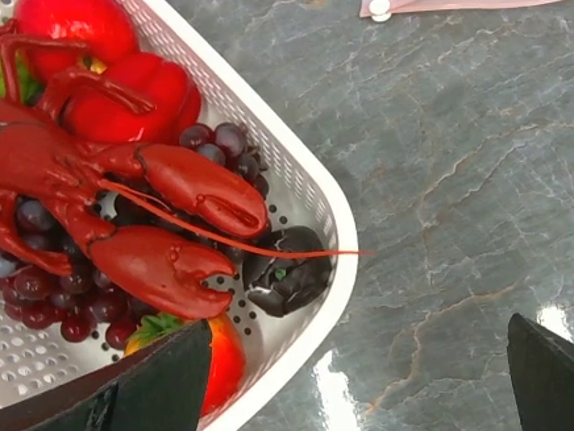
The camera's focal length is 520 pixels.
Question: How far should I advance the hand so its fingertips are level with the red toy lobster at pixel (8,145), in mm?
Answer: 152 millimetres

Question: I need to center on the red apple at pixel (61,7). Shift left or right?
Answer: left

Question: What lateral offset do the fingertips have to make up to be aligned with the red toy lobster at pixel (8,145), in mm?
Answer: left by 195 millimetres

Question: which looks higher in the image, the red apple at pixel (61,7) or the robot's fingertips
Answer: the red apple at pixel (61,7)

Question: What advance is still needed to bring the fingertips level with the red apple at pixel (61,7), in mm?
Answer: 263 millimetres

